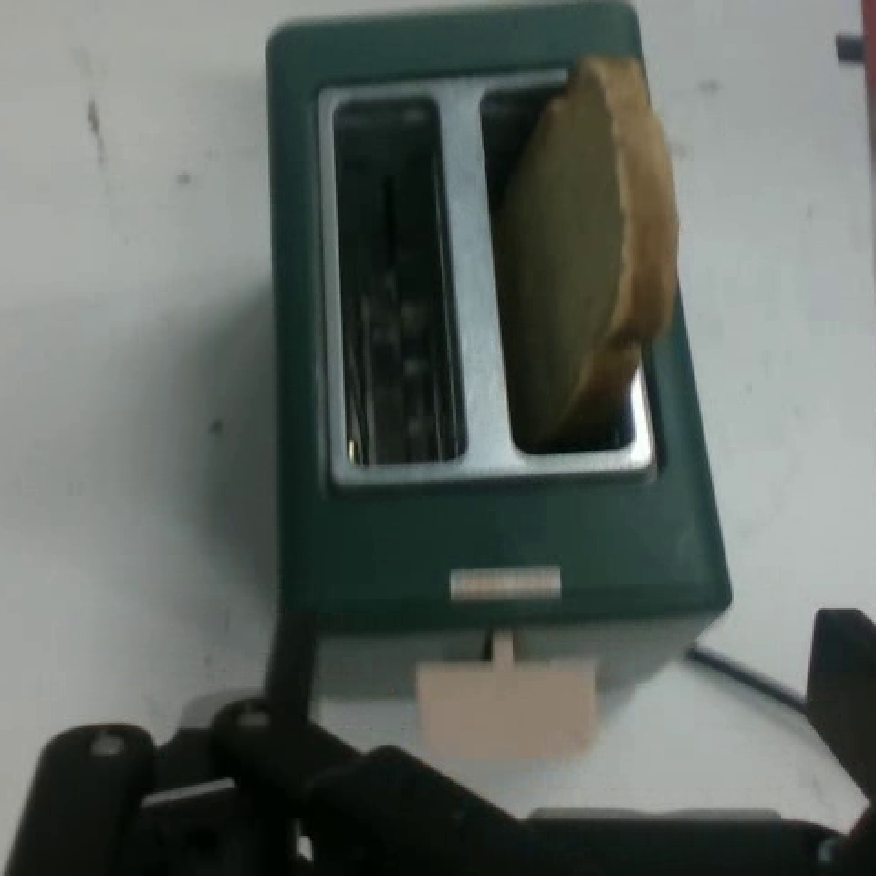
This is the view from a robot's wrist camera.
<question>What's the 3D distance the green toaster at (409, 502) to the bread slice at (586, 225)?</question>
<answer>Close to 9.4 cm.</answer>
